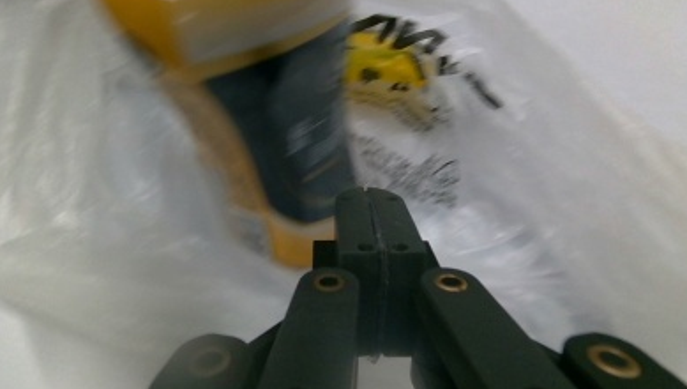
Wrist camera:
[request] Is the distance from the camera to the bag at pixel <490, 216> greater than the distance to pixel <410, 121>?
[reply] No.
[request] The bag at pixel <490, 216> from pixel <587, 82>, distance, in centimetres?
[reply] Best guess: 11.3 cm.
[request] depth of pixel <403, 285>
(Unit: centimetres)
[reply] About 7.9 cm from the camera.
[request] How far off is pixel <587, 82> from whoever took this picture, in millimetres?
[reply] Its depth is about 226 mm.
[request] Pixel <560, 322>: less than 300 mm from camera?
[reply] Yes.
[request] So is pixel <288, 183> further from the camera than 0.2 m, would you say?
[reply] No.
